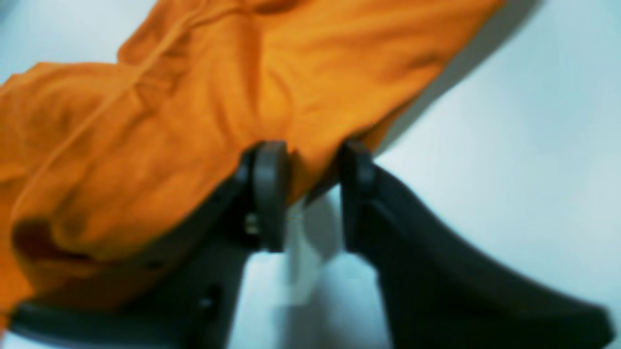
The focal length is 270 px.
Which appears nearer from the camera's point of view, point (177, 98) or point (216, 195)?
point (216, 195)

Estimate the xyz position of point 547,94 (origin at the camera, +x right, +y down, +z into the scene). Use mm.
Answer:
(103, -35, 115)

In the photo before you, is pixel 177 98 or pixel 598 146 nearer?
pixel 598 146

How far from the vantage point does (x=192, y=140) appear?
5.61 inches

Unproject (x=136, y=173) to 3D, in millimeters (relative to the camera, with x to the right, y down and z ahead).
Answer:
(-93, -1, 141)

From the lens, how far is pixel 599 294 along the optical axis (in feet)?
0.293

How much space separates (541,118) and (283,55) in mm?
124

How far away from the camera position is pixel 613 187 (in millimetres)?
98

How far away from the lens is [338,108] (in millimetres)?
122

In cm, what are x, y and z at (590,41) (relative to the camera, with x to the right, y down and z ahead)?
(12.6, -6.0, 11.7)

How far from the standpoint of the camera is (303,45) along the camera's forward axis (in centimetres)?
13.9

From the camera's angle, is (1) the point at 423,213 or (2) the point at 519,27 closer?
(1) the point at 423,213

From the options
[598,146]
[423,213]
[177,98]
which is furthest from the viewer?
[177,98]

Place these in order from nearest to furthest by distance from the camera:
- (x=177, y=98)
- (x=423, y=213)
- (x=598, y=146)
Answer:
(x=423, y=213), (x=598, y=146), (x=177, y=98)

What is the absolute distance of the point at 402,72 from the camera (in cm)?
12.2

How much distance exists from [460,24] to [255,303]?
0.158 metres

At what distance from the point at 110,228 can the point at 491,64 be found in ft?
0.675

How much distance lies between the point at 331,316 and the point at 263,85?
11.7 centimetres

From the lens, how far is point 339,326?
0.107 m

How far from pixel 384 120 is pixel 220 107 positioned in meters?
0.086

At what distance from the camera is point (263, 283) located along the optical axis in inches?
4.75

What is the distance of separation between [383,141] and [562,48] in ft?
0.301

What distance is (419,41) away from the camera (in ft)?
0.398
